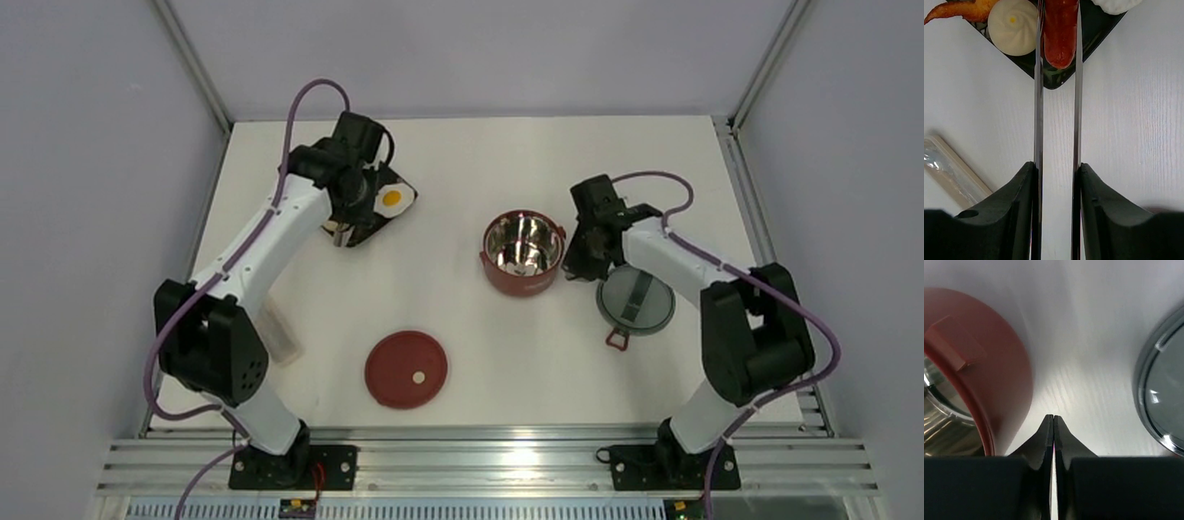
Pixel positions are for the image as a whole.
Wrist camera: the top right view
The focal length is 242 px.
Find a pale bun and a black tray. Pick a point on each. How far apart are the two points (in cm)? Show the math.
Pale bun: pixel (1012, 24), depth ≈ 24.1 cm
Black tray: pixel (1049, 77), depth ≈ 27.8 cm
Offset in the image plane ≈ 5.6 cm
Depth offset = 27.8 − 24.1 = 3.7 cm
Straight-line distance = √(offset in the image plane² + depth offset²) = √(5.6² + 3.7²) = 6.7 cm
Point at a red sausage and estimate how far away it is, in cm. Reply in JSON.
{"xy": [1060, 23], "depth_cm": 14.7}
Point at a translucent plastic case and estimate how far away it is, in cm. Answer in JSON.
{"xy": [950, 171], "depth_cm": 35.1}
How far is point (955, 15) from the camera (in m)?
0.268
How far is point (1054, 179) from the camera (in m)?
0.340
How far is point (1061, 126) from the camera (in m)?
0.315
